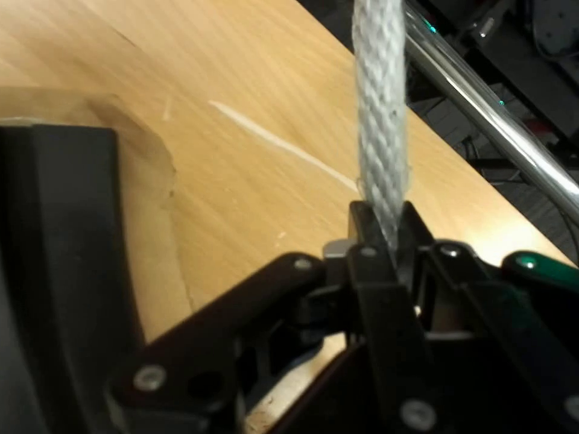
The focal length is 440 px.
Let me know the depth of the surface at column 515, row 274. Answer in millimeters. Number only.
114
Which is farther from the spot the photo was taken from, the surface at column 436, row 394 or the surface at column 260, row 179?
surface at column 260, row 179
What's the depth of the surface at column 426, row 342 in this frame (millimeters)? Number only.
82
Between the surface at column 370, row 333 and the surface at column 218, row 179, which is nearer the lens?
surface at column 370, row 333
How far is the surface at column 426, row 342 away from the surface at column 411, row 169 (millimeters)? Number only.
240
What's the range from the camera to the surface at column 411, row 169 (millimeters)? Number only.
307
